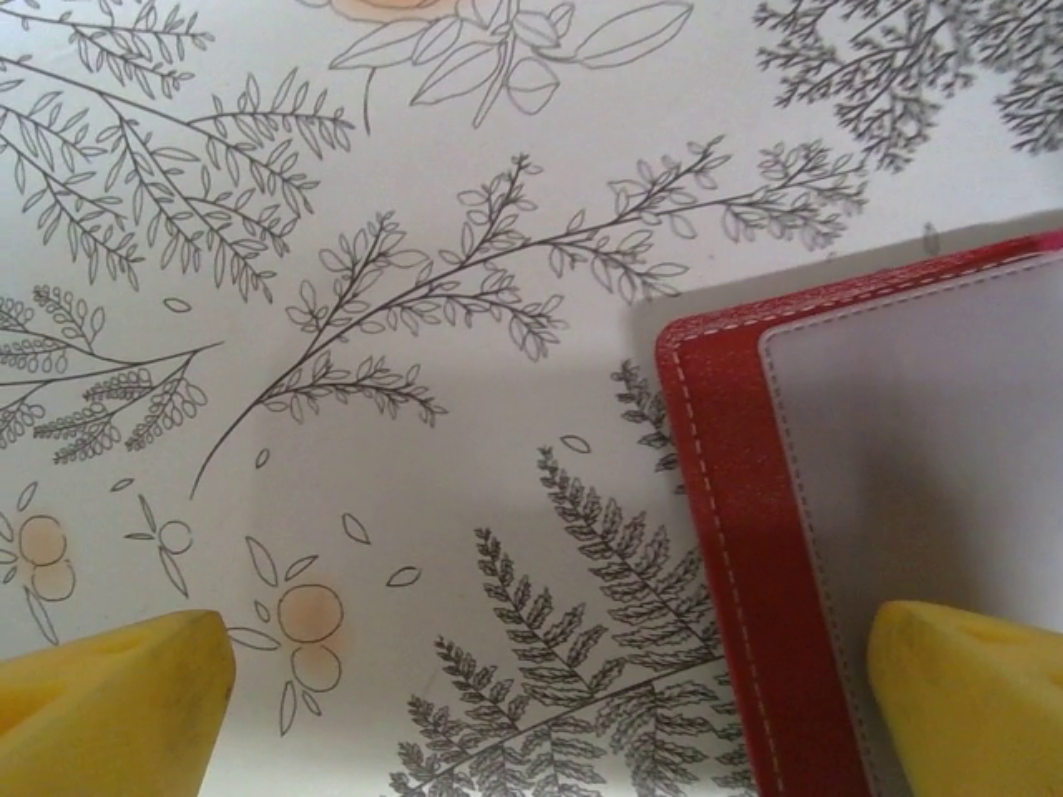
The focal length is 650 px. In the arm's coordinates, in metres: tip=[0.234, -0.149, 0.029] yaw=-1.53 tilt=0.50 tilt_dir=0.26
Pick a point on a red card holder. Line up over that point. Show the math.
Red card holder: pixel (788, 673)
Going straight down, the gripper lands at: (561, 602)
Offset right in the picture ≈ 0.036 m
Offset up in the picture ≈ -0.008 m
Picture right, in the arm's axes = (cos(yaw), sin(yaw)) = (cos(-1.53), sin(-1.53)) = (0.041, -0.999)
Picture up, in the arm's axes = (-sin(yaw), cos(yaw)) = (0.999, 0.041)
Move = offset right × picture right + offset up × picture up = 0.036 × (0.041, -0.999) + (-0.008) × (0.999, 0.041) = (-0.007, -0.036) m
Target = tip + move = (0.234, -0.149) + (-0.007, -0.036) = (0.227, -0.185) m
Distance to move = √((-0.007)² + (-0.036)²) = 0.037 m
Lined up before moving (within 0.02 m)? 0.037 ≥ 0.02, so no
